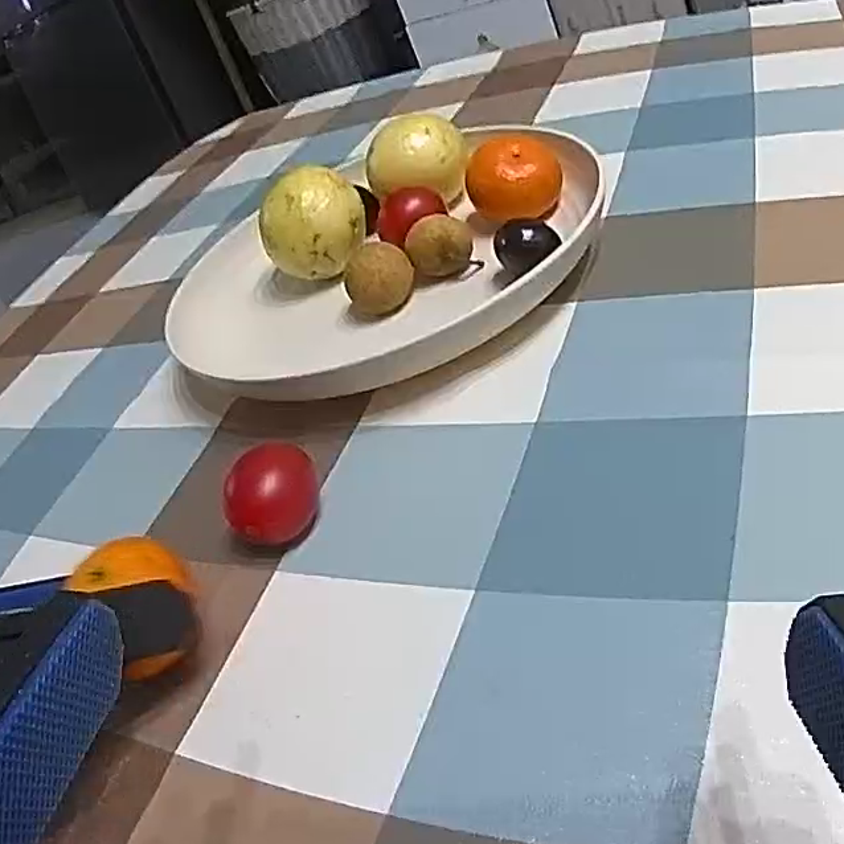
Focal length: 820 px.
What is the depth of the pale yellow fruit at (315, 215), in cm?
36.5
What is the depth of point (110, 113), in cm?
234.5
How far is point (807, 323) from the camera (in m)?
0.245
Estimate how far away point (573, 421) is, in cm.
24.9
